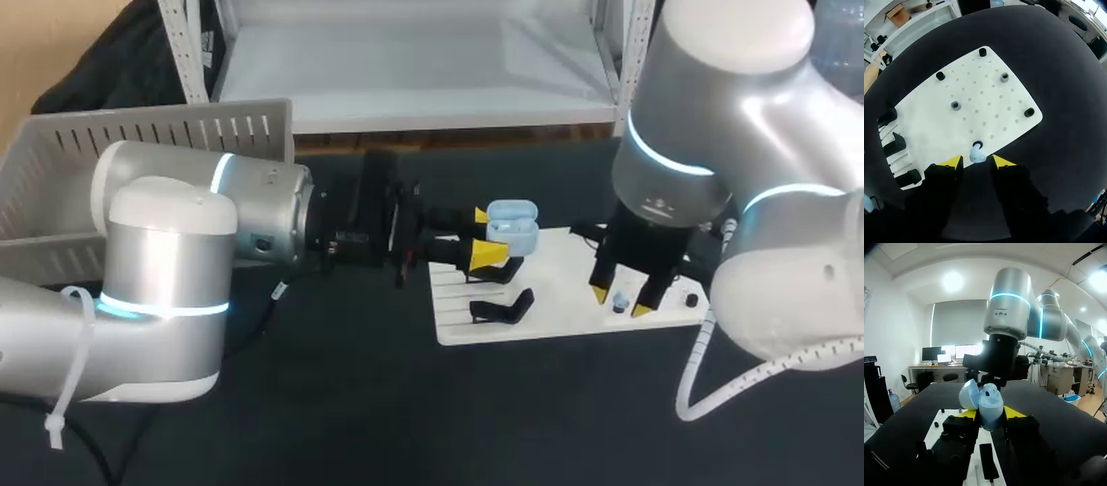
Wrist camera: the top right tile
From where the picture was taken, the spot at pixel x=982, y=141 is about 14 cm away.
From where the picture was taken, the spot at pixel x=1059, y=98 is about 15 cm away.
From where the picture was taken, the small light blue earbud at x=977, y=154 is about 11 cm away.
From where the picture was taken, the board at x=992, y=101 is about 15 cm away.
